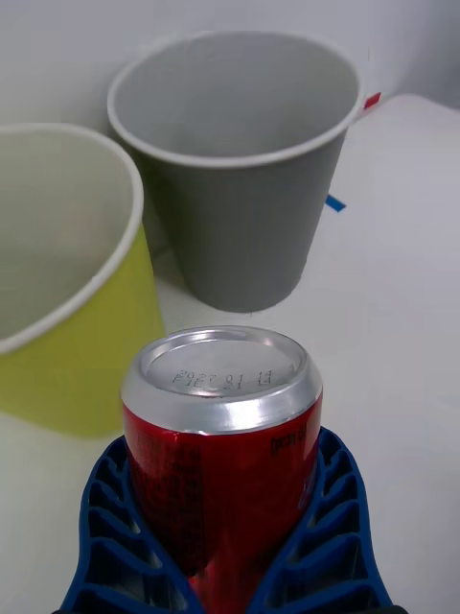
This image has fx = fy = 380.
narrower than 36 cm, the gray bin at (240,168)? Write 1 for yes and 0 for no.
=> 1
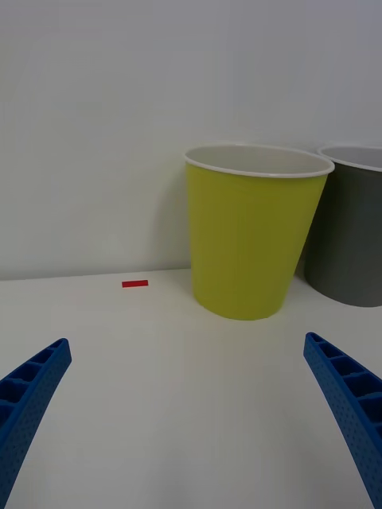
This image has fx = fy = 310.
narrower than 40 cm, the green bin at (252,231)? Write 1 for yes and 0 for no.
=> 1
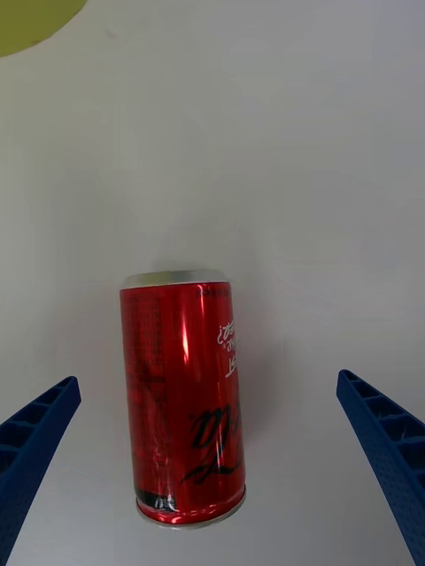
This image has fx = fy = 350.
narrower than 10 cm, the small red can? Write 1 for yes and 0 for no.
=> 1
